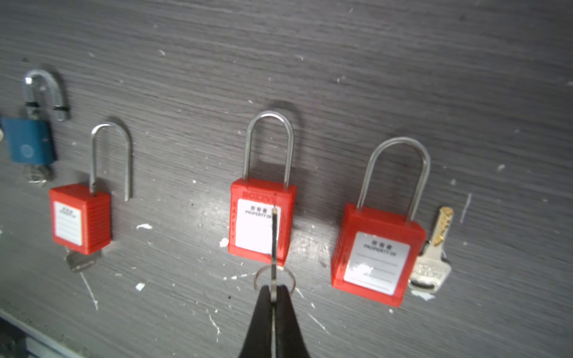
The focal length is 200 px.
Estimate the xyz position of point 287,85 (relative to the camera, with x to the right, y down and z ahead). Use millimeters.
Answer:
(7, -54, 121)

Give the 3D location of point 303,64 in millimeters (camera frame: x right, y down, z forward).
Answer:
(17, -63, 116)

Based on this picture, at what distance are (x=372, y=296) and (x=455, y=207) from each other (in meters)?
0.067

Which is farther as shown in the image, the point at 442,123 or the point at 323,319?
the point at 323,319

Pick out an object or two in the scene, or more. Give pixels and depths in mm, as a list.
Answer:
- red padlock [261, 217]: 121 mm
- loose key [431, 257]: 119 mm

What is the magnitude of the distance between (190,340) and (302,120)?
0.681ft

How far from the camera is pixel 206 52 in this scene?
128mm

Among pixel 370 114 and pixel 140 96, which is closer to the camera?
pixel 370 114

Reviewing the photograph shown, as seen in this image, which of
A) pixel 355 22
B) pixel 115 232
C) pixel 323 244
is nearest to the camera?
pixel 355 22

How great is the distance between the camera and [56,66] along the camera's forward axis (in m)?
0.158

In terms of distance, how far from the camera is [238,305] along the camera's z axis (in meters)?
0.165

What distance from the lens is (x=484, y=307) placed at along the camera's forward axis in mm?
120

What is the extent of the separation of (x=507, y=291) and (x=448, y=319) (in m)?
0.035

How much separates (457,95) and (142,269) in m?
0.256

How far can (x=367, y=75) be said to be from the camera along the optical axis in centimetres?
11.0

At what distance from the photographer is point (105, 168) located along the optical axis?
6.60 inches

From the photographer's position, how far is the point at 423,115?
108 millimetres

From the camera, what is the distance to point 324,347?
0.154 meters
